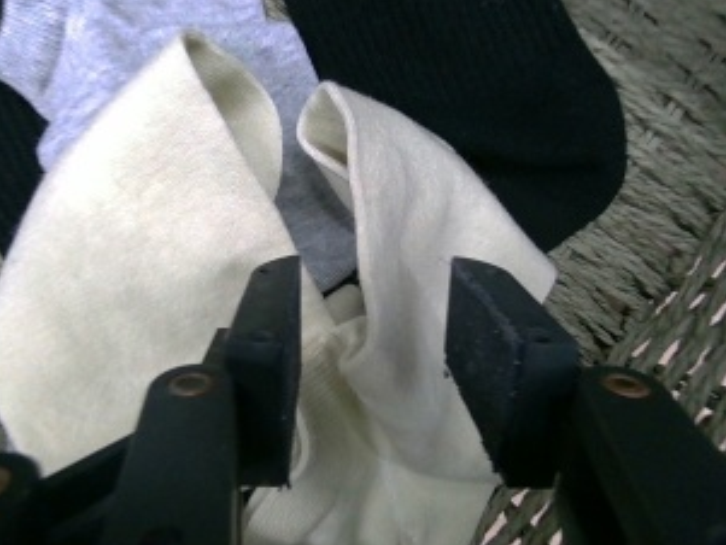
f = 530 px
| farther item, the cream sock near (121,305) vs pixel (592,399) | the cream sock near (121,305) |
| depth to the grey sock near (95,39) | 127 millimeters |
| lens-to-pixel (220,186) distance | 114 millimeters |
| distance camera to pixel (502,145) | 148 millimeters |
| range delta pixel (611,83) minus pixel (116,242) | 45 millimeters |
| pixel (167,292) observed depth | 117 millimeters |
